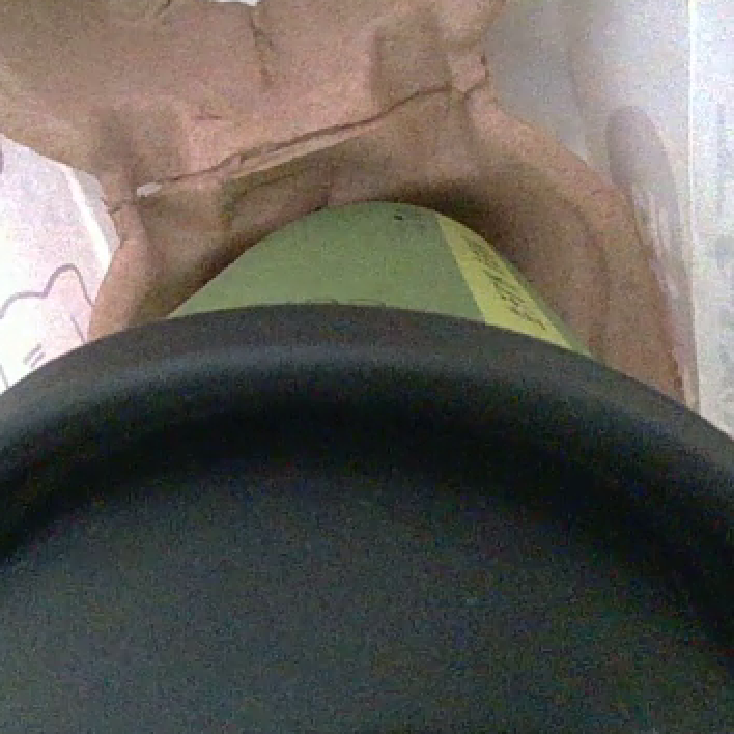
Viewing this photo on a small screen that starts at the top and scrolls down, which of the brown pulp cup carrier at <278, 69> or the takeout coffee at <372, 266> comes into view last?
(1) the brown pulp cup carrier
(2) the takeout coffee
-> (2) the takeout coffee
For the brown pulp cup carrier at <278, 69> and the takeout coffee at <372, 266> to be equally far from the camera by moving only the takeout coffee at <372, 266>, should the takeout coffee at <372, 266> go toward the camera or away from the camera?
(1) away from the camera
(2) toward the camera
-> (1) away from the camera
